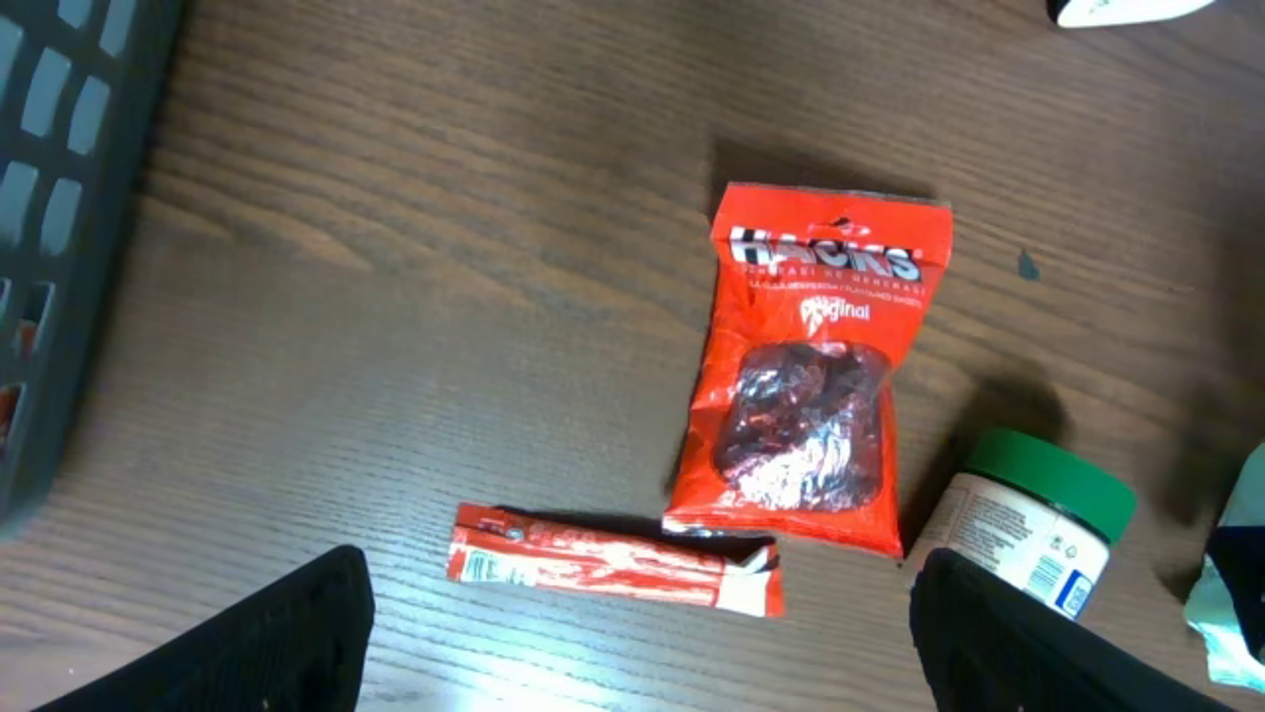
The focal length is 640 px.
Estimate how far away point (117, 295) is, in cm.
26.8
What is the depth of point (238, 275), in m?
0.275
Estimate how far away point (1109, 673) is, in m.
0.060
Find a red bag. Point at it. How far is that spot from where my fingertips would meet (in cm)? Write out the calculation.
Where the fingertips would meet: pixel (631, 583), depth: about 9.5 cm
Red bag: pixel (833, 256), depth: about 27.8 cm
Ahead = object depth - fingertip depth = 27.8 - 9.5 = 18.3 cm
Right of the fingertips: about 8.5 cm
Down from the fingertips: about -7.7 cm
Distance = sqrt(ahead^2 + right^2 + down^2) = sqrt(18.3^2 + 8.5^2 + (-7.7)^2) = 21.6 cm
